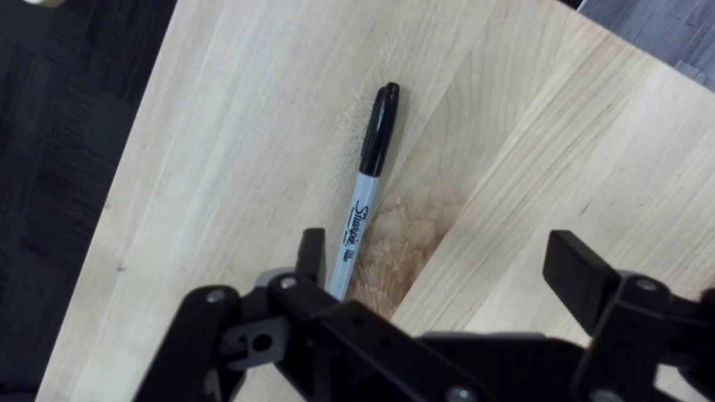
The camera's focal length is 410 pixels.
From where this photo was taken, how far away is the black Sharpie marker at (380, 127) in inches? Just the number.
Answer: 8.6
